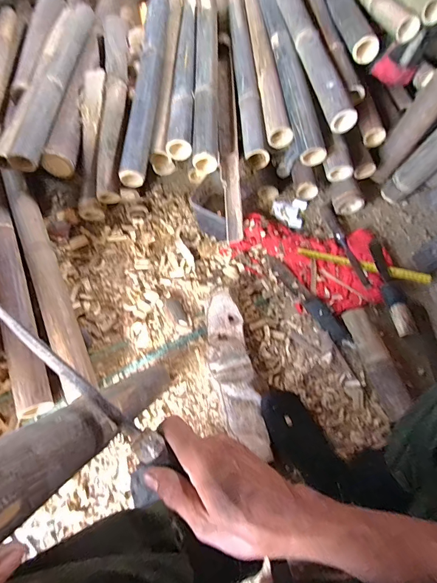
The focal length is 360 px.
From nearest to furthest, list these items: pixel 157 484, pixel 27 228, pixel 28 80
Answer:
pixel 157 484, pixel 27 228, pixel 28 80

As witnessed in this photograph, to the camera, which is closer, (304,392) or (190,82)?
(304,392)

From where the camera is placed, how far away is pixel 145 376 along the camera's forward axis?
574 mm

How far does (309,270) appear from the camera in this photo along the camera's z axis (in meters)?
0.806

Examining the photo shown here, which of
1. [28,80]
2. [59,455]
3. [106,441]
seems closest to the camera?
[59,455]

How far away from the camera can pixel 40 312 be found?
0.761 metres

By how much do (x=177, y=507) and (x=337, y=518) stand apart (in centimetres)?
13.4

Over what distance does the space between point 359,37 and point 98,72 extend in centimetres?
64.9

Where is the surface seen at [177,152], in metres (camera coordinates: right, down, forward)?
(-0.093, -0.321, 0.794)

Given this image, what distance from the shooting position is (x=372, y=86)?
827 mm

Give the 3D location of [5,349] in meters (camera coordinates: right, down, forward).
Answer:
(-0.403, 0.105, 0.705)

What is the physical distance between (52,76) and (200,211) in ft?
1.860

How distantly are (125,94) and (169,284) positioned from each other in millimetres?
501

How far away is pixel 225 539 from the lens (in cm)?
31.5

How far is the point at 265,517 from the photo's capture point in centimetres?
31.3

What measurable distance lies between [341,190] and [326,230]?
0.328 ft

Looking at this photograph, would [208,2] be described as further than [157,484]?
Yes

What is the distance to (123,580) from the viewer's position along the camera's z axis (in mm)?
409

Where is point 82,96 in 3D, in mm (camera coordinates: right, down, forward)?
(-354, -510, 894)

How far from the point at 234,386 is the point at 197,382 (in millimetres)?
93

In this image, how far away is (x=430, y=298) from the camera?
78.7cm

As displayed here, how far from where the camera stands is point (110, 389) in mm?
481

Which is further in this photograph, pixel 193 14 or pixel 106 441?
pixel 193 14
